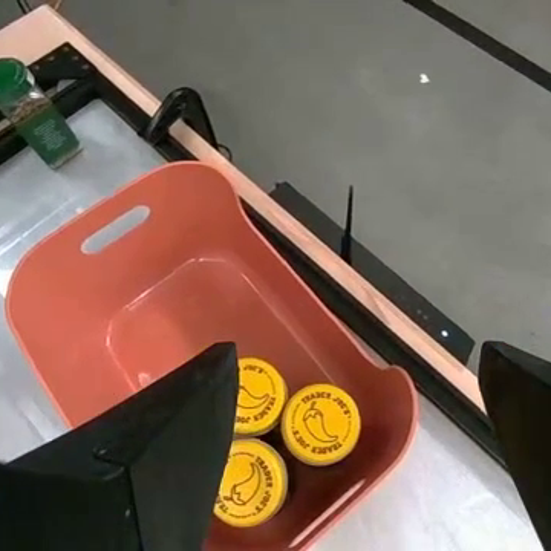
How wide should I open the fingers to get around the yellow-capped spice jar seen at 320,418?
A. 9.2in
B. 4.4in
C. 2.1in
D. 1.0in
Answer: C
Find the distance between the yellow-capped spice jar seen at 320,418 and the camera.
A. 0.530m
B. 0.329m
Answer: B
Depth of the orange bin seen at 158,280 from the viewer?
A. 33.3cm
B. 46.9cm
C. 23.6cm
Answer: B
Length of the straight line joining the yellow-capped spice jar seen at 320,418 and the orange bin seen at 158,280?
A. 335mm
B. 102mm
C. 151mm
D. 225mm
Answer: D
